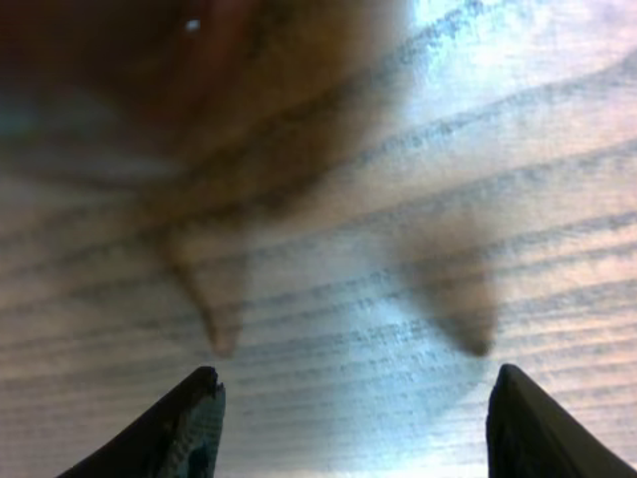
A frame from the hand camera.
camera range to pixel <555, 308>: 0.095 m
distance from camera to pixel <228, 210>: 0.085 m
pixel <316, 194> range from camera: 0.083 m
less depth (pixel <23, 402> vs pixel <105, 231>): Pixel <105, 231>
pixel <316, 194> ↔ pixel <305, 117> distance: 0.015 m
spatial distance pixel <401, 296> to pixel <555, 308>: 0.035 m
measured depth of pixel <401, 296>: 0.094 m
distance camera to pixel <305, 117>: 0.077 m
